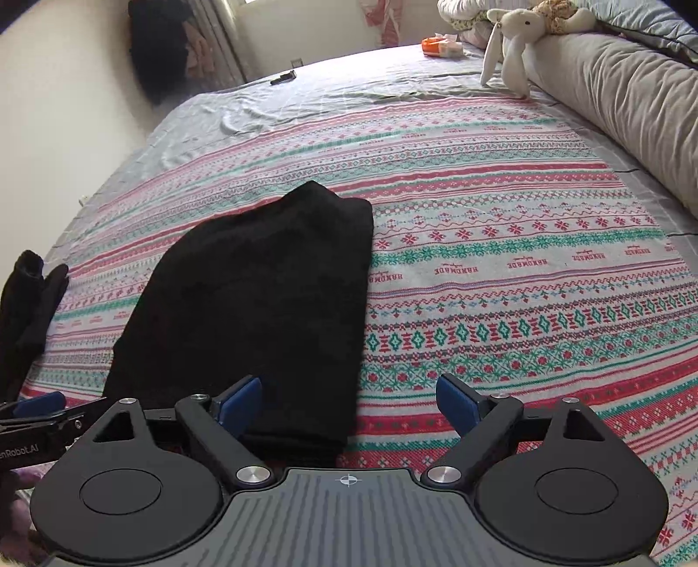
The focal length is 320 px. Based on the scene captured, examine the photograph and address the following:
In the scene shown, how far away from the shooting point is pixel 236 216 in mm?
377

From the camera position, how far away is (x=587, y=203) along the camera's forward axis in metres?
0.289

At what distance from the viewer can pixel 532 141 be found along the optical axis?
15.22 inches

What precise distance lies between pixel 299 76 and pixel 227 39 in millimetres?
1483

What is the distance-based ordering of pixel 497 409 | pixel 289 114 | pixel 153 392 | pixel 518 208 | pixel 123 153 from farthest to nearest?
pixel 123 153
pixel 289 114
pixel 518 208
pixel 153 392
pixel 497 409

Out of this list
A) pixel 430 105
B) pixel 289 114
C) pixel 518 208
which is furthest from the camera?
pixel 289 114

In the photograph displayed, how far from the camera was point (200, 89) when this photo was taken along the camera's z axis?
6.497ft

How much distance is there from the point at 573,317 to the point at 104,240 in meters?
0.786

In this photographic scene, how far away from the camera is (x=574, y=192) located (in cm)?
30.3

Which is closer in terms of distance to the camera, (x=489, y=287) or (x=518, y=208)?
(x=489, y=287)

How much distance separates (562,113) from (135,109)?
252.6 centimetres

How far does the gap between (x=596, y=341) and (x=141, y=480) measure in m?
0.270

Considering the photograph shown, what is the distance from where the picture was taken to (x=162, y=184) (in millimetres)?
622

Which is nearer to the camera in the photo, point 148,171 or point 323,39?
point 148,171

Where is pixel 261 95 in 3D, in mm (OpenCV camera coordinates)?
(-319, -728, 951)

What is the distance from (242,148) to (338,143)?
0.243 m

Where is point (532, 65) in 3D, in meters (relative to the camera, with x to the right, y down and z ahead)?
(0.380, -0.505, 0.480)

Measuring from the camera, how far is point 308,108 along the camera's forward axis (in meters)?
0.674

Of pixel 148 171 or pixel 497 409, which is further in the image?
pixel 148 171

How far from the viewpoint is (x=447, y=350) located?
0.228m

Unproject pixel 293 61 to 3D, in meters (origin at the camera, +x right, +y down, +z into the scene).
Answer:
(-0.456, -1.858, 1.991)

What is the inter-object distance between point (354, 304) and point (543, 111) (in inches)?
21.05

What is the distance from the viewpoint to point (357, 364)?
23.2 centimetres
